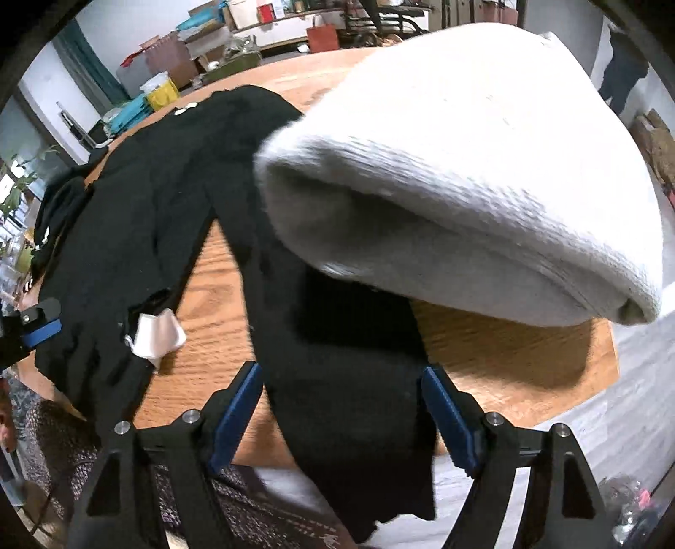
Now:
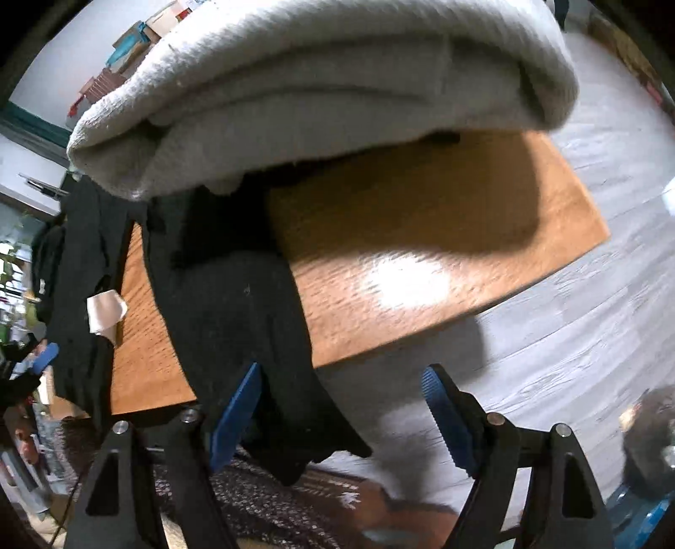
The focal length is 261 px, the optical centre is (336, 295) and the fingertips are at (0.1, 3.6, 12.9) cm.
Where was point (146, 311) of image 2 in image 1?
[222, 356]
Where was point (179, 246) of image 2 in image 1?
[302, 308]
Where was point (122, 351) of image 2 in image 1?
[168, 383]
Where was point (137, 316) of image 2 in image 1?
[204, 355]
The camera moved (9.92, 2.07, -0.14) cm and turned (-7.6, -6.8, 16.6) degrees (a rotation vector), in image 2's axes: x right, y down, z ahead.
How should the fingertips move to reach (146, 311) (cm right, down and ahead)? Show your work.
Match in image 1: (222, 356)
Lens distortion: too large to triangulate
Depth ≈ 15.6 cm
Right of the camera ≈ -14.1 cm
Down from the camera ≈ 1.2 cm
Offset = (right, down, depth) - fingertips = (-14.1, 1.2, 15.6) - (0.1, 3.6, 12.9) = (-14.2, -2.4, 2.7) cm
Between the fingers? no
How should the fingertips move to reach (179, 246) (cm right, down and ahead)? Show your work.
Match in image 1: (302, 308)
Lens distortion: too large to triangulate
Depth ≈ 13.7 cm
Right of the camera ≈ -9.6 cm
Down from the camera ≈ -3.0 cm
Offset = (right, down, depth) - fingertips = (-9.6, -3.0, 13.7) - (0.1, 3.6, 12.9) = (-9.7, -6.6, 0.8) cm
Between the fingers? no
